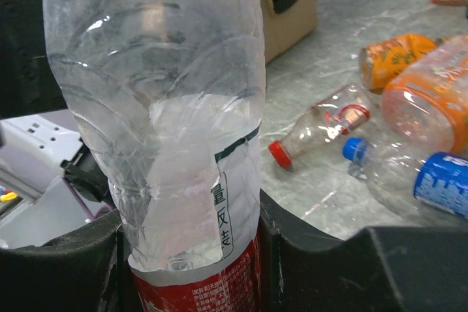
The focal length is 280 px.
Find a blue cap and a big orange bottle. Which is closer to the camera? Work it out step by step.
Blue cap: at (356, 145), depth ≈ 35.1 cm
Big orange bottle: at (435, 106), depth ≈ 29.4 cm
Depths: 29.4 < 35.1
Closer: big orange bottle
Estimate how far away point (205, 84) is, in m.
0.071
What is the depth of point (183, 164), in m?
0.070
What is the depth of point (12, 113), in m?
0.136
